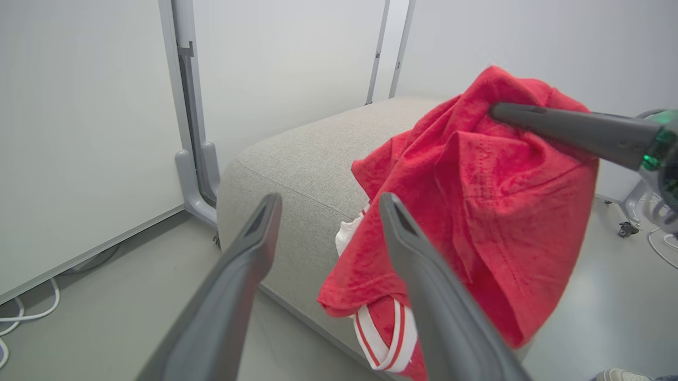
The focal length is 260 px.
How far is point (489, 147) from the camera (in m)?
0.15
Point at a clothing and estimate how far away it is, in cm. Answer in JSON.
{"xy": [493, 186], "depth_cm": 14.8}
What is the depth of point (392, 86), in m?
1.48
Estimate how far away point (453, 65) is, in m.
1.25
